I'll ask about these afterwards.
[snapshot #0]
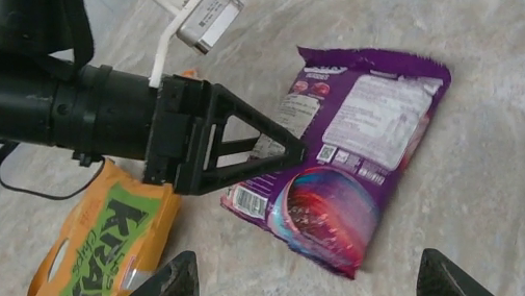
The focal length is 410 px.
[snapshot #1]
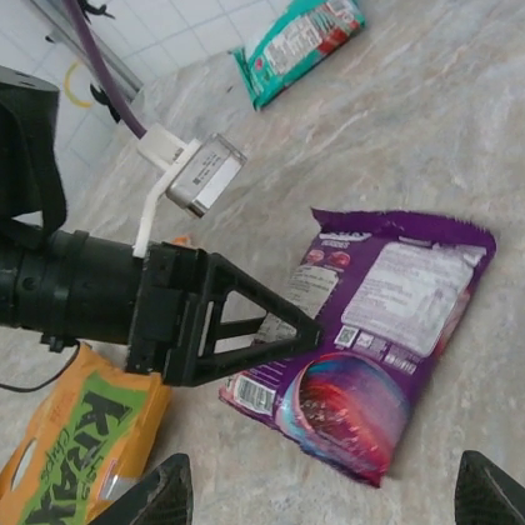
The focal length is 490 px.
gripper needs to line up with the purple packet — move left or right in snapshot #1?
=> right
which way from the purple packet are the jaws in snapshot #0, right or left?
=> left
